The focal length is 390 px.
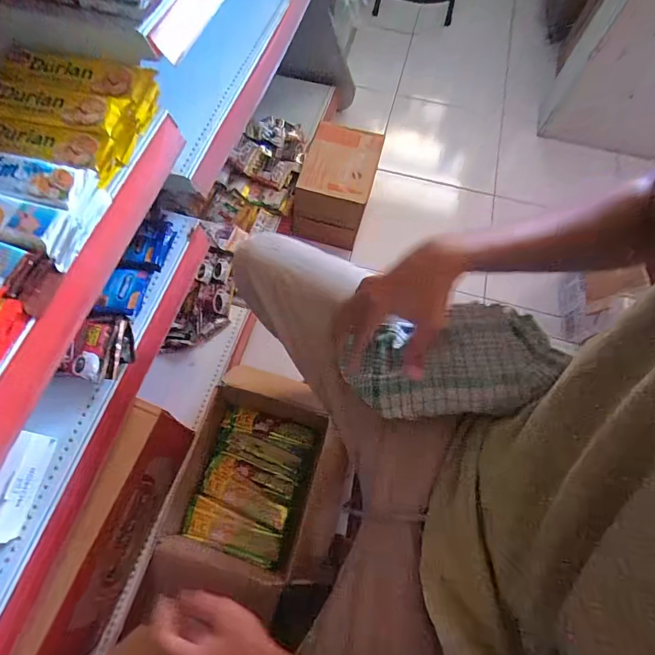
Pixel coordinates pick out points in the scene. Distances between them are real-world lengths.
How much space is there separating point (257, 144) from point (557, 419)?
1052 millimetres

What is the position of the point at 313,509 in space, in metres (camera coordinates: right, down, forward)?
(-0.031, 0.351, 0.744)

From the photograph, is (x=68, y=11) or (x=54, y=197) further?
(x=68, y=11)

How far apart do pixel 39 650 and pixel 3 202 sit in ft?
1.897

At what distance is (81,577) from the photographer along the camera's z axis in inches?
21.89

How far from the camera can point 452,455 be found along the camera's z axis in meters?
0.415

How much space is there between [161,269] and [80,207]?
9.69 inches

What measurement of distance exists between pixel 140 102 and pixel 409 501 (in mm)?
546

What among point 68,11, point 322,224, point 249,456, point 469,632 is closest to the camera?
point 469,632

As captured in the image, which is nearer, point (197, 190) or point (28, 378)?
point (28, 378)

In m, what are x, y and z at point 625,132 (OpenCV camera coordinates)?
(0.939, -0.622, 1.318)

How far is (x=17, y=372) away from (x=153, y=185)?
1.003ft

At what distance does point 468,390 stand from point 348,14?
4.682 ft

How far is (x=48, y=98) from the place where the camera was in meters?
0.412

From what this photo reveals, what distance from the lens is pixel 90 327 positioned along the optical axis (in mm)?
527

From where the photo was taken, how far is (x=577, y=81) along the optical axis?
121.9cm

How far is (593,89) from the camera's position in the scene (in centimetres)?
120.1

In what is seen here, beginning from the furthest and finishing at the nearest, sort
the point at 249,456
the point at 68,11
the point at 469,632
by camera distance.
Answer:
the point at 249,456, the point at 68,11, the point at 469,632

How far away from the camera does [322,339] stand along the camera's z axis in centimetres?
52.0

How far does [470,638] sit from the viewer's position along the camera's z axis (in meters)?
0.343

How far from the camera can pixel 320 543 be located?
2.384ft

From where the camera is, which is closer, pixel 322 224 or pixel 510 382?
pixel 510 382

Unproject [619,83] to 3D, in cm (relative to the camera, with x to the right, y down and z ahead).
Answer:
(81.8, -69.0, 116.8)
